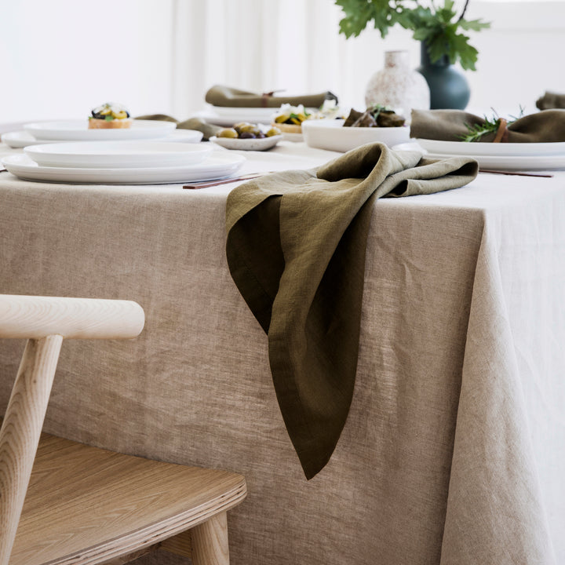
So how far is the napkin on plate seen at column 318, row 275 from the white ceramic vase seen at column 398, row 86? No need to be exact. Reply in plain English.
I'd say 3ft.
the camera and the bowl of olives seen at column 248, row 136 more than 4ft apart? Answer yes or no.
yes
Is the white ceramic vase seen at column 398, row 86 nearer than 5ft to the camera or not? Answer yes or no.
no
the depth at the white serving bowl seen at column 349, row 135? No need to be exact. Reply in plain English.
That's 6ft.
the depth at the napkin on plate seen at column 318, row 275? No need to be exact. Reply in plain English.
Approximately 4ft.
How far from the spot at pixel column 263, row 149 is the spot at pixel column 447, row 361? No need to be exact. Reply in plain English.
That's roughly 2ft.
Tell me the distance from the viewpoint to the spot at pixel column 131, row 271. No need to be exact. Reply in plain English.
Maybe 5ft.
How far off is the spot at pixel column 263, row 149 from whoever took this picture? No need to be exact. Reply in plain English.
Approximately 6ft.
